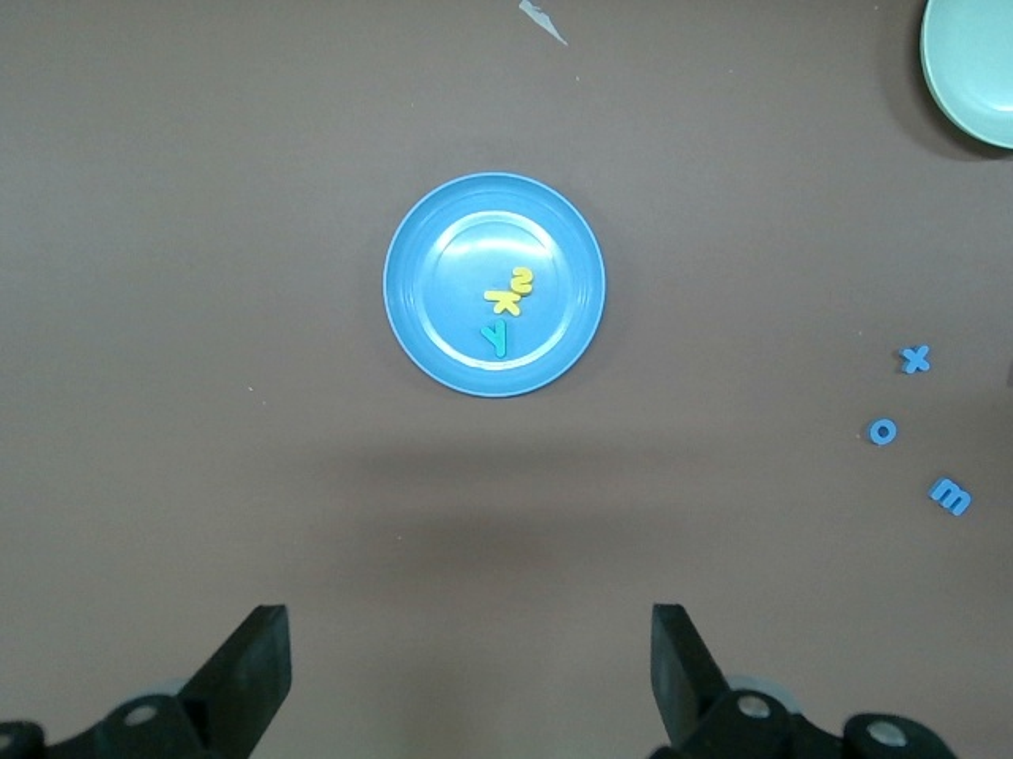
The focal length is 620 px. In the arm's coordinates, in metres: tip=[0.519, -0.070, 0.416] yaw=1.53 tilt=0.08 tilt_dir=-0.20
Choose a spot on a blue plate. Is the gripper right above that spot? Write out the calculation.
Blue plate: at (494, 272)
Where the gripper would land: (505, 382)
Error right in the picture ≈ -0.008 m
Error up in the picture ≈ 0.100 m
Picture right, in the arm's axes = (cos(yaw), sin(yaw)) = (cos(1.53), sin(1.53)) = (0.041, 0.999)
Picture up, in the arm's axes = (-sin(yaw), cos(yaw)) = (-0.999, 0.041)
Move = error right · picture right + error up · picture up = -0.008 · (0.041, 0.999) + 0.100 · (-0.999, 0.041) = (-0.100, -0.004) m
Goal = tip + move = (0.519, -0.070) + (-0.100, -0.004) = (0.419, -0.074) m
Length of the move = √((-0.100)² + (-0.004)²) = 0.100 m
Lined up (within 0.02 m)? 0.100 ≥ 0.02, so no
